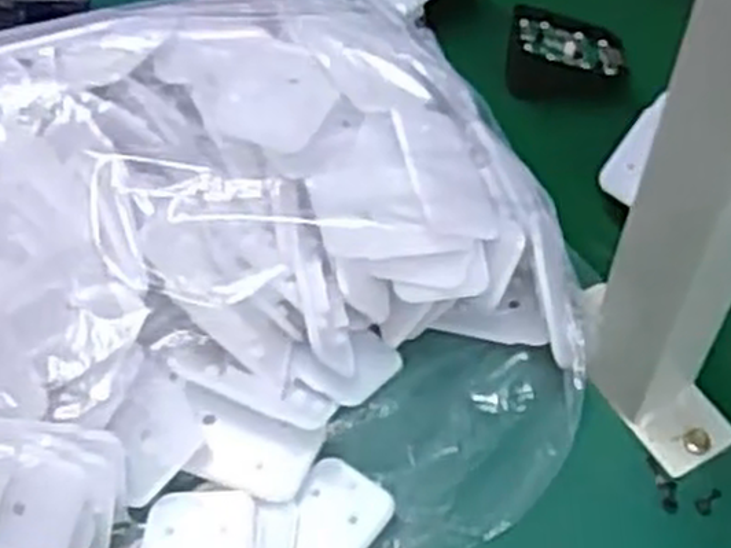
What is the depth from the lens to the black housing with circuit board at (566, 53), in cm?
60.3
